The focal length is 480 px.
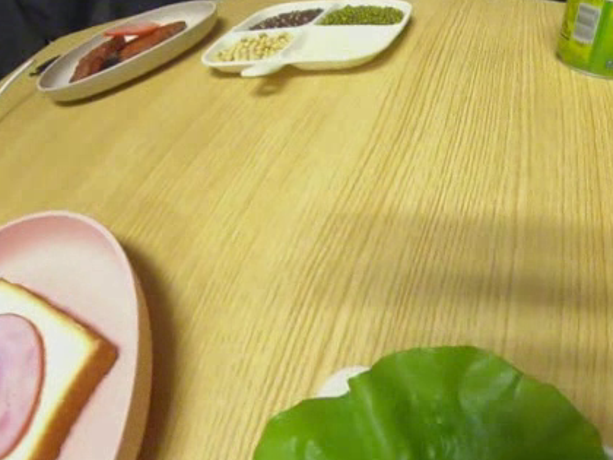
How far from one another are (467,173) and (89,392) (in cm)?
22.0

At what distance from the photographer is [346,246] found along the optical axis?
0.224 m

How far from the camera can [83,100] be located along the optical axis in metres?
0.436

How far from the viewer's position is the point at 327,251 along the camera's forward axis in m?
0.224

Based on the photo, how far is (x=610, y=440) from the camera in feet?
0.437

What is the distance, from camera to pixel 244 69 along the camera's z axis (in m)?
0.350

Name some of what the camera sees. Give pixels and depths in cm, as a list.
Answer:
- pink plate (98, 273): 22.5 cm

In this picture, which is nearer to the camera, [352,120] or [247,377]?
[247,377]

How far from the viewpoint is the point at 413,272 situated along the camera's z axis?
20.6 cm

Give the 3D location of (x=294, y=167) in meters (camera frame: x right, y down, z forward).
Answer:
(-0.008, -0.041, 0.274)

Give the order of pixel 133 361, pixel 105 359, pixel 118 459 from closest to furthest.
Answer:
pixel 118 459
pixel 133 361
pixel 105 359

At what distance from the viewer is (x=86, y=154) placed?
1.156 ft

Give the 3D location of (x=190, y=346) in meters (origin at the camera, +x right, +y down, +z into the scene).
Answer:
(-0.054, 0.056, 0.205)

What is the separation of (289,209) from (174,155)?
0.113 metres

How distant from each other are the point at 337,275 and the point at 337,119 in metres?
0.135

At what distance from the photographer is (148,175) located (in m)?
0.304

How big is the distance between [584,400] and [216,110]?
0.313 metres

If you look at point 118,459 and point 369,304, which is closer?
point 118,459
